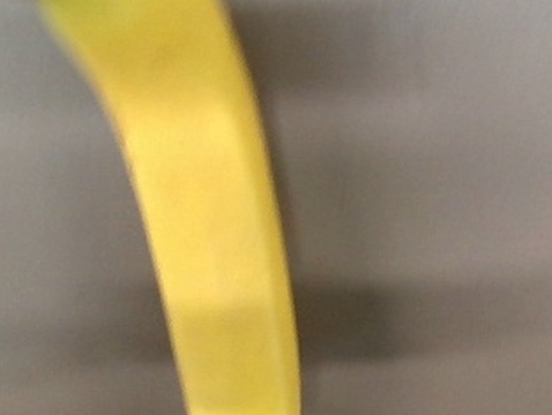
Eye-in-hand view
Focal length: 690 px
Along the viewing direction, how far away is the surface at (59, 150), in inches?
It's about 8.9 in away.
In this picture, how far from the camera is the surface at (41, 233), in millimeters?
I'd estimate 235 mm.
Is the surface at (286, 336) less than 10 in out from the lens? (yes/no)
yes
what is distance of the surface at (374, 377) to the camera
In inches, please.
It's roughly 9.9 in from the lens.
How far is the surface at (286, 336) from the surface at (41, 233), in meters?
It comes to 0.090 m.
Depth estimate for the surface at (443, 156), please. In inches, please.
Roughly 8.7 in from the viewpoint.
